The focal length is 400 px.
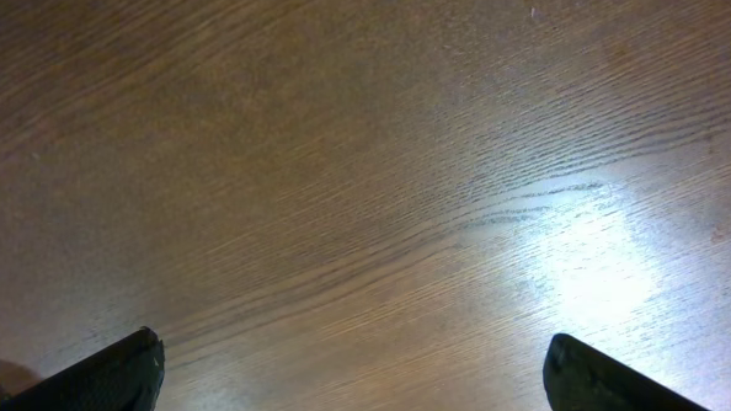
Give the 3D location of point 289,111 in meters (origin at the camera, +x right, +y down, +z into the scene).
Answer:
(-0.043, -0.054, 0.228)

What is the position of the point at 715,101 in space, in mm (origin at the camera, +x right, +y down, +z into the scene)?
(206, -61, 241)

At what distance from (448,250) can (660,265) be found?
14.9 cm

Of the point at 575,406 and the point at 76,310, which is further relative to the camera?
the point at 76,310

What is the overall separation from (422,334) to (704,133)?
0.22 metres

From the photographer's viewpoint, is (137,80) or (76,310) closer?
(137,80)

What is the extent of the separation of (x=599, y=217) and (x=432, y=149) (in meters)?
0.12

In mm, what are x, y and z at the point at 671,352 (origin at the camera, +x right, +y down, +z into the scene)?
(232, 112, 307)

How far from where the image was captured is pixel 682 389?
0.32 meters

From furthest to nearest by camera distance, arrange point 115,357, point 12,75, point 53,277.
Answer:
point 53,277 → point 12,75 → point 115,357

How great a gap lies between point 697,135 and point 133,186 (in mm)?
345

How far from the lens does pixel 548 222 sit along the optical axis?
262mm

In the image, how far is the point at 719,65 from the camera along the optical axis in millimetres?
234

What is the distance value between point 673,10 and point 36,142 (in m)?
0.37

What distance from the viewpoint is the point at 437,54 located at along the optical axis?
22.2 cm

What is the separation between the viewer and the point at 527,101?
0.23 meters

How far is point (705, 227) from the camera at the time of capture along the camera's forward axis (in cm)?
27.0

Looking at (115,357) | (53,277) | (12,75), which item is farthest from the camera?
(53,277)

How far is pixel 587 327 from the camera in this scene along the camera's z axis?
29.4 cm

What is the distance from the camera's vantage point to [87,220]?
0.799 ft

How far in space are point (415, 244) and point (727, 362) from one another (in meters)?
0.27

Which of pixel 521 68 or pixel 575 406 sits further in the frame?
pixel 521 68

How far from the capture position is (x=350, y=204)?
25.0 centimetres
